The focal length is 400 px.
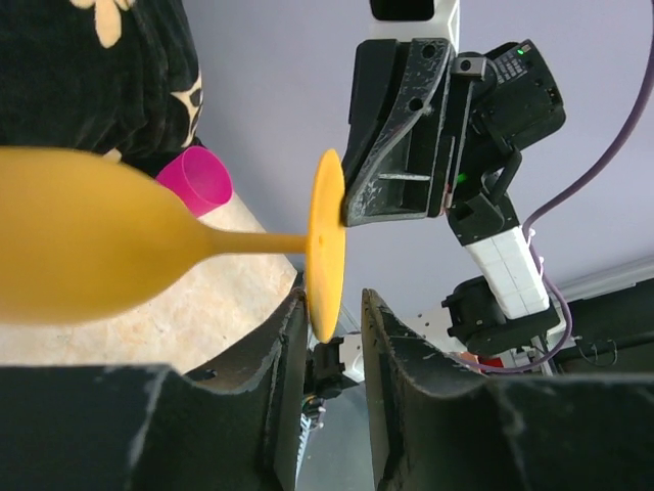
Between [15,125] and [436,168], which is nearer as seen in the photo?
[436,168]

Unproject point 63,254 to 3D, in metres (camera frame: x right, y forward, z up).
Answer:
(-0.096, 0.141, -0.003)

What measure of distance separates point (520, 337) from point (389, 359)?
1.594ft

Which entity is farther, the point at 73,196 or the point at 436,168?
the point at 436,168

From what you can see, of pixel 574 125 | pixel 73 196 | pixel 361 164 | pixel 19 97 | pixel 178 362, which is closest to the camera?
pixel 73 196

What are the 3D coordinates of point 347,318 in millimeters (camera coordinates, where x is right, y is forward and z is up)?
(40, 1019, -184)

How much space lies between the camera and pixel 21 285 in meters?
0.138

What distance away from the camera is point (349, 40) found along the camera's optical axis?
0.684m

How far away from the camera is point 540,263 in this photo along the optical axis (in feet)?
1.471

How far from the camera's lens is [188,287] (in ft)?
2.069

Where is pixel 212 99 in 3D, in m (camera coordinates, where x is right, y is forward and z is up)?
(-0.236, 0.781, 0.287)

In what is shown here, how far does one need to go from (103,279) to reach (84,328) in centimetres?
39.4

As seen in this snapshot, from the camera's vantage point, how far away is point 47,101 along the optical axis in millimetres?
358

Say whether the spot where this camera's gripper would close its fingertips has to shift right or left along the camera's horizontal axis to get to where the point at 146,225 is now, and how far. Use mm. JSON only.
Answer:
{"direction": "left", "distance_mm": 74}

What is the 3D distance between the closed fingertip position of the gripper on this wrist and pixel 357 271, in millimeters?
819

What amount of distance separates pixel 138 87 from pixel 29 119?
0.160 meters

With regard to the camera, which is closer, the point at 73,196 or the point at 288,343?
the point at 288,343

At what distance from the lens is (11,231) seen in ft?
0.437

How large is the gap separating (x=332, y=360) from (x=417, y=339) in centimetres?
58.3

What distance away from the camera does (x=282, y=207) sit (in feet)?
2.926

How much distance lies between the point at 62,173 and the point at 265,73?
2.171ft

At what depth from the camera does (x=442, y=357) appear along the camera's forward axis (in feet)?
0.278

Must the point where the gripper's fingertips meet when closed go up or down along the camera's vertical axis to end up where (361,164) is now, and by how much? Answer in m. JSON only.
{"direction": "up", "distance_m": 0.060}

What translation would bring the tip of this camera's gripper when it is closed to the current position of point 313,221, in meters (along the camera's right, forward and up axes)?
(-0.007, -0.012, 0.028)

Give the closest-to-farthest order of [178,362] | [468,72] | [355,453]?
[468,72] < [178,362] < [355,453]

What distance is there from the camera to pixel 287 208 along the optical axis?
892 mm

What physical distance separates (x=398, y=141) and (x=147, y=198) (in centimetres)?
12.4
